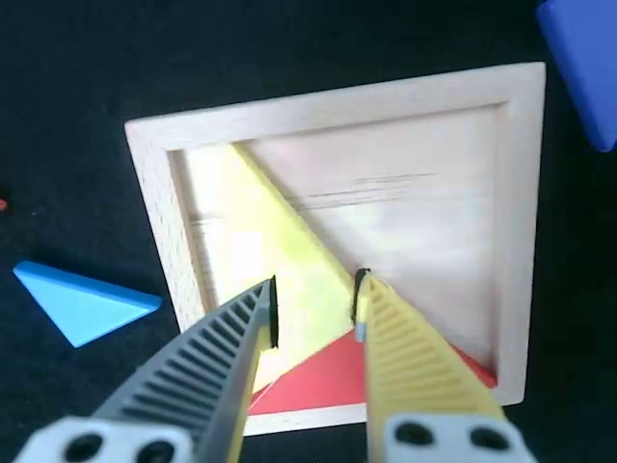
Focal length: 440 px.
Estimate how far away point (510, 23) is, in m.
0.12
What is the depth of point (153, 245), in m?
0.14
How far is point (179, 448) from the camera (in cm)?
6.9
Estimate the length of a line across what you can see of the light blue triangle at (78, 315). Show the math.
Actual size: about 2.5 cm
Endpoints: (71, 343), (89, 277)
Apparent size = sqrt((89 - 71)^2 + (343 - 277)^2) = 68 px
